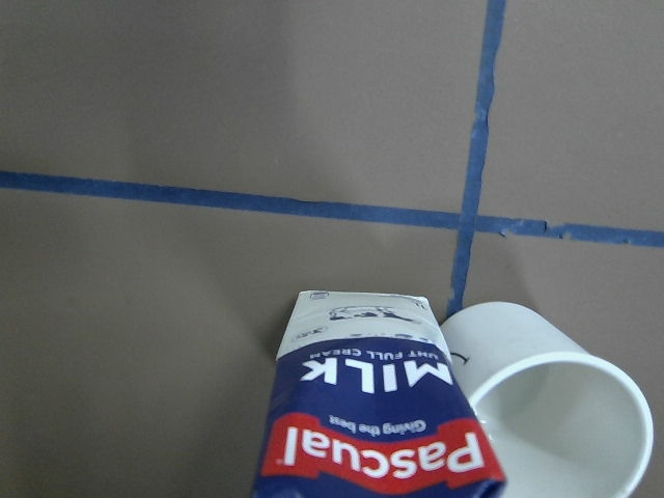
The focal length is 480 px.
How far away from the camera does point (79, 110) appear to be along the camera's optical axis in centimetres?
26.6

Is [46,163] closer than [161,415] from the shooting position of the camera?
Yes

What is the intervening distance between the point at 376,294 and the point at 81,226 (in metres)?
0.17

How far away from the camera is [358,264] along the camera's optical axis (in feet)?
0.95

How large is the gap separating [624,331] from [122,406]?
320 mm

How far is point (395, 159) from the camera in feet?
0.91

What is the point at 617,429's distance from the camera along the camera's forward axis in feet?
0.76

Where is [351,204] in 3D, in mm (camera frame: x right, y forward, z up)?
(11, 281, 27)

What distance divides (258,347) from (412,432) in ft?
0.53

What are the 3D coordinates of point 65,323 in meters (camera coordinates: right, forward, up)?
(-0.162, 0.293, -0.043)

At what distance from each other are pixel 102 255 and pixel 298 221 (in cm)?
11.7

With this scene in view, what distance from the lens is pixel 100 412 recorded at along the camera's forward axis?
1.004 feet

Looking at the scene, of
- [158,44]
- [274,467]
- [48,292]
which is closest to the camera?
[274,467]

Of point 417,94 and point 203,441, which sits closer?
point 417,94

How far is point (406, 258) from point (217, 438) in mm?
168

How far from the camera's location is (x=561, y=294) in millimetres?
297

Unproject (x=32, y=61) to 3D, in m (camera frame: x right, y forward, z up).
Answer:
(-0.162, 0.260, 0.103)

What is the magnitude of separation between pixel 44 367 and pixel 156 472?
9.8 centimetres

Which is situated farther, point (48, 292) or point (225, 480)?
point (225, 480)

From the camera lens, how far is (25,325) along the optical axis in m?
0.29

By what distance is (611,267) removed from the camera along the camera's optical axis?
0.965ft

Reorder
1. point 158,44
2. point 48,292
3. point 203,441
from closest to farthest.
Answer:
point 158,44 < point 48,292 < point 203,441

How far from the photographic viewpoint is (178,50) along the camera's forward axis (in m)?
0.26
